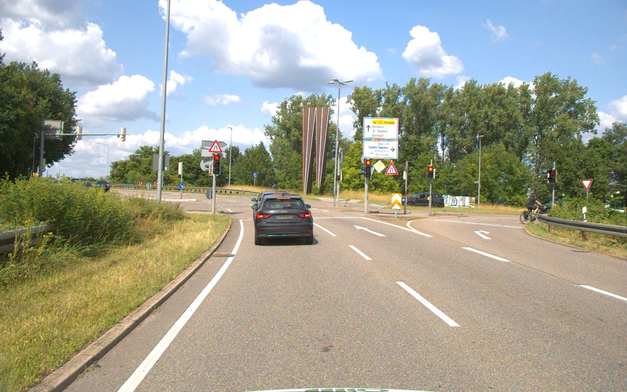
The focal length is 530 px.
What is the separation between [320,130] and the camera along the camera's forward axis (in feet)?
242

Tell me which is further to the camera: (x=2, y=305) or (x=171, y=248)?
(x=171, y=248)

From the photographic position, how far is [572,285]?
9.16 meters

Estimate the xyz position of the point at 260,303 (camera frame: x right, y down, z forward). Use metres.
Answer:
(-0.80, 1.46, 7.24)

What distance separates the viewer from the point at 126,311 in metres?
6.22

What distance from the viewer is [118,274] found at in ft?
27.7

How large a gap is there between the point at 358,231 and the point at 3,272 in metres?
14.2

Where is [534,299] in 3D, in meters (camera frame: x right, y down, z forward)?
(3.20, 1.50, 7.83)

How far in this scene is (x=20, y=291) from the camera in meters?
6.71

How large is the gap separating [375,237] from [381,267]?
6.79 m

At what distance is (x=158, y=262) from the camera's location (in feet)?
32.3

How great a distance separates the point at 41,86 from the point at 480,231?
44.8 m

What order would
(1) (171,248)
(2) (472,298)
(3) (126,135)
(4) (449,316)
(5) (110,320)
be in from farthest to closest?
(3) (126,135) → (1) (171,248) → (2) (472,298) → (4) (449,316) → (5) (110,320)

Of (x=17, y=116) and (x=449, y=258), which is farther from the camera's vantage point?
(x=17, y=116)

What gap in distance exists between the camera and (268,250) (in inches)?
551

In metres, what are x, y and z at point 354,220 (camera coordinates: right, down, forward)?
(1.74, 1.29, 25.32)

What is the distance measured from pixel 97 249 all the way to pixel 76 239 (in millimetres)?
436

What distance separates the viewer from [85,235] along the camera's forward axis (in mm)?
9540

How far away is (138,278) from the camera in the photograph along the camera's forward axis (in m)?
8.41

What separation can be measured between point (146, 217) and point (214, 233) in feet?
7.84

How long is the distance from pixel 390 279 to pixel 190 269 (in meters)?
3.77

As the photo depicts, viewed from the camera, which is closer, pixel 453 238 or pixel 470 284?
pixel 470 284

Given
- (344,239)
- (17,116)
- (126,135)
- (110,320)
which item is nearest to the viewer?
(110,320)
